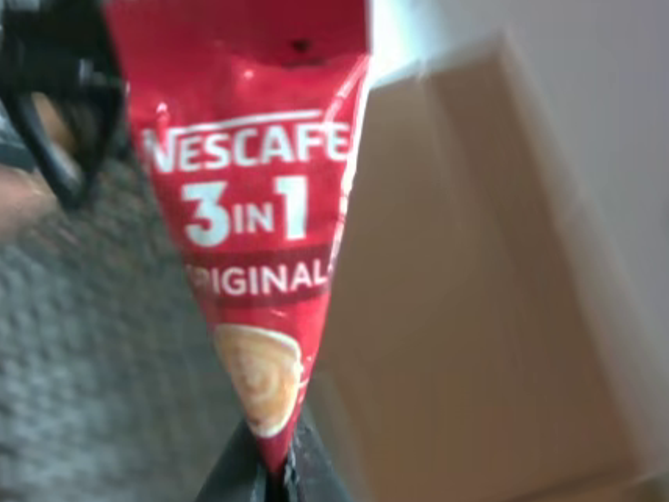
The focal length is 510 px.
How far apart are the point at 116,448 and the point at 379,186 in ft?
1.958

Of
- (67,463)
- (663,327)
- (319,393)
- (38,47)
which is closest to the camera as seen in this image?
(38,47)

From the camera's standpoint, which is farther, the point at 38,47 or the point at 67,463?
the point at 67,463

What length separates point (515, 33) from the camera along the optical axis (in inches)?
84.52

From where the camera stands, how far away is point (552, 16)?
2135mm

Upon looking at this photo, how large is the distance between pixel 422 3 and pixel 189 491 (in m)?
2.226

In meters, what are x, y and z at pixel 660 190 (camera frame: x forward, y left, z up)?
(2.101, -1.249, 0.236)

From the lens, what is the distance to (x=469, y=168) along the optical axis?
0.864 meters

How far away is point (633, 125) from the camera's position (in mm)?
2105

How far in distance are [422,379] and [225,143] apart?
814 mm

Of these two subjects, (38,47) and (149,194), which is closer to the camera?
(38,47)

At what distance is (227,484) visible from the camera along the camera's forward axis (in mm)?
65

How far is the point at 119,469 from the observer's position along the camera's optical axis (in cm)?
36.9

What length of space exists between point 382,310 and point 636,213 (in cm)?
169.1

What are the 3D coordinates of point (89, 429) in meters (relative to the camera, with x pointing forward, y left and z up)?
(0.375, 0.190, -0.139)

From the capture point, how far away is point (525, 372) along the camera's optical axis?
2.757 ft

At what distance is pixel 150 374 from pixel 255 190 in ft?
1.160

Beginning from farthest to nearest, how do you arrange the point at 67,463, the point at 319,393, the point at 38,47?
the point at 319,393
the point at 67,463
the point at 38,47

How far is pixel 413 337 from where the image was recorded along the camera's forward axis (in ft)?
2.744

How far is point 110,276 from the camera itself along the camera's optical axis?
1.276 ft

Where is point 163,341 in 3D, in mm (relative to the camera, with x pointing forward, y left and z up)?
(378, 132, -70)

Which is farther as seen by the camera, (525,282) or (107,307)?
(525,282)

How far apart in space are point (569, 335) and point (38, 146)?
2.697ft
